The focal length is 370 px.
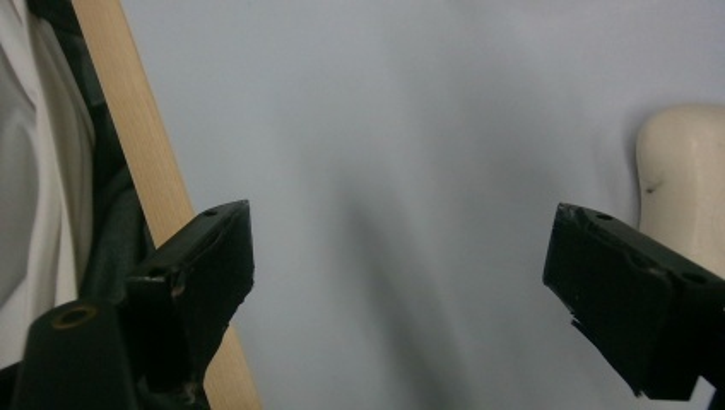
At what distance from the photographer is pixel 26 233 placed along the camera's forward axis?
20.3 cm

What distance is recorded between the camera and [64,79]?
0.220m

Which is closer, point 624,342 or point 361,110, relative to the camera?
point 624,342

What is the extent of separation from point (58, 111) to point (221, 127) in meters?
0.116

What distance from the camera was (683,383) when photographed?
0.065 metres

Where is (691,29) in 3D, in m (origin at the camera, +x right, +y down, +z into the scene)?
(0.149, -0.079, 0.166)

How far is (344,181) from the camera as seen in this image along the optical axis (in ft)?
0.549

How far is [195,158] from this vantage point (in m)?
0.171

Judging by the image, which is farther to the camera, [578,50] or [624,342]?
[578,50]

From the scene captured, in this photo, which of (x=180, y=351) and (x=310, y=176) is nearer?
(x=180, y=351)

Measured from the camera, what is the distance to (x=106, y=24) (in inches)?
7.05

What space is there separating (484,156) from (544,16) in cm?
7.2

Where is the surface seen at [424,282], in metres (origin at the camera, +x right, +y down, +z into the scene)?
(0.028, 0.034, 0.162)

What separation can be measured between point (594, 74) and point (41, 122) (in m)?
0.286

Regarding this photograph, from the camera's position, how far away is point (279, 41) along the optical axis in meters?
0.174

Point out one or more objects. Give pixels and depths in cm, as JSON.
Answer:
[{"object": "strip", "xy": [146, 154], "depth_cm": 17.8}, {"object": "soap", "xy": [684, 171], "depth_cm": 13.4}]

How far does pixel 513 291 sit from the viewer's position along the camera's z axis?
0.160 metres

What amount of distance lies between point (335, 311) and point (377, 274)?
24 millimetres
